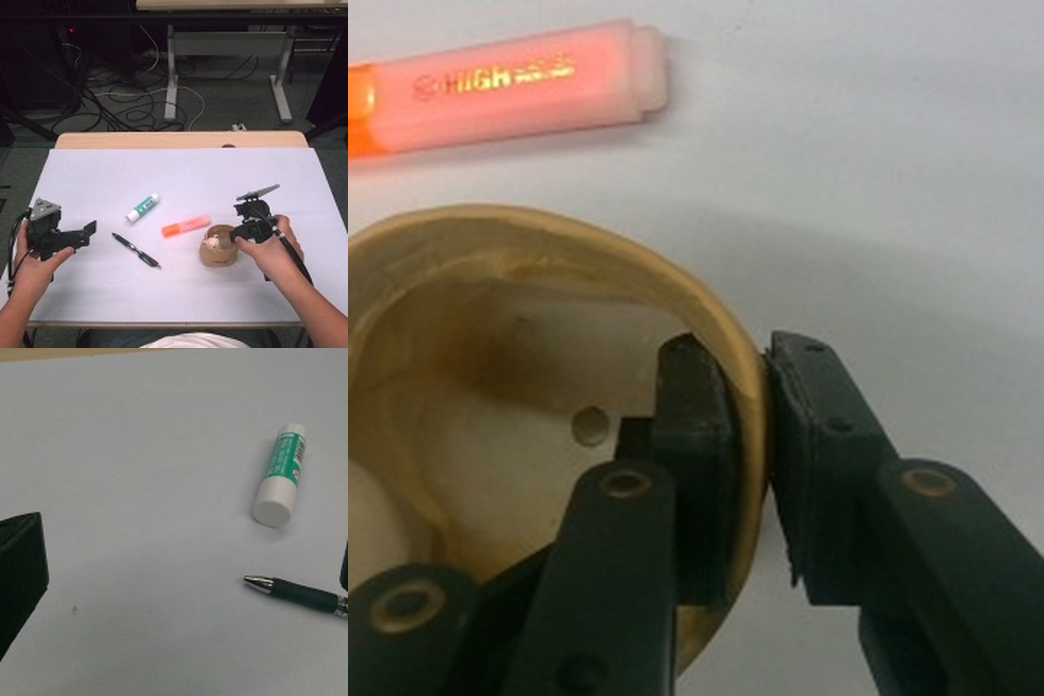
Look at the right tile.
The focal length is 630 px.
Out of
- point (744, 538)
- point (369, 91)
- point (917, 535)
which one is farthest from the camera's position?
point (369, 91)

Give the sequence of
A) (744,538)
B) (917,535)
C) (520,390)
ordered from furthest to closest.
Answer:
(520,390) > (744,538) > (917,535)

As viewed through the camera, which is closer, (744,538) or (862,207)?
(744,538)

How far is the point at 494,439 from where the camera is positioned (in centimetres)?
13.8

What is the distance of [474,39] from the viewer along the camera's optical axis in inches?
7.07

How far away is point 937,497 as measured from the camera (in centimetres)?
6.8

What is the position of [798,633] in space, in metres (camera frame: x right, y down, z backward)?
(0.024, 0.066, -0.145)

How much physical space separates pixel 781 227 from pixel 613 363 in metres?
0.054

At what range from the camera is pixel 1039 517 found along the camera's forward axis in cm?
13.9

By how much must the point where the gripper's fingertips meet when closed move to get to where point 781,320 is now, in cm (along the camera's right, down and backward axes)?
(1.4, -1.3, -4.2)

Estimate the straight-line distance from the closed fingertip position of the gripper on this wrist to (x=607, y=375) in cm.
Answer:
4.3

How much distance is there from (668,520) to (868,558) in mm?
26

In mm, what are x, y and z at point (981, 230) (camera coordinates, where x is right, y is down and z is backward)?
(67, -28, -148)

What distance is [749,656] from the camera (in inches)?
5.76

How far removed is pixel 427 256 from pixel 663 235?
8.9 centimetres

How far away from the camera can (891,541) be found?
0.066 metres

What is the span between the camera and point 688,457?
7.6 centimetres

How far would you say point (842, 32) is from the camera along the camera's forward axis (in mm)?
160

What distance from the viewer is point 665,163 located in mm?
165

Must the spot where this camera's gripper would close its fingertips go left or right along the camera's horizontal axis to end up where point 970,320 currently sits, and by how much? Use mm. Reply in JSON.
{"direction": "right", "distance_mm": 56}

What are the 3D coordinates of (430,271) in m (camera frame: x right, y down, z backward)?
(-0.035, -0.010, -0.082)

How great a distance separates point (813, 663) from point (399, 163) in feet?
0.563

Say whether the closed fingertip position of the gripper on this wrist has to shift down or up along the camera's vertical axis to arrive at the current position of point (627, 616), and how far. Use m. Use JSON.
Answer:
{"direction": "down", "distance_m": 0.016}

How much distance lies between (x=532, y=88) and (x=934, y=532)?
14.1 centimetres

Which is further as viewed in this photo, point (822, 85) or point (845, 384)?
point (822, 85)

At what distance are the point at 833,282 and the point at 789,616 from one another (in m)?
0.079
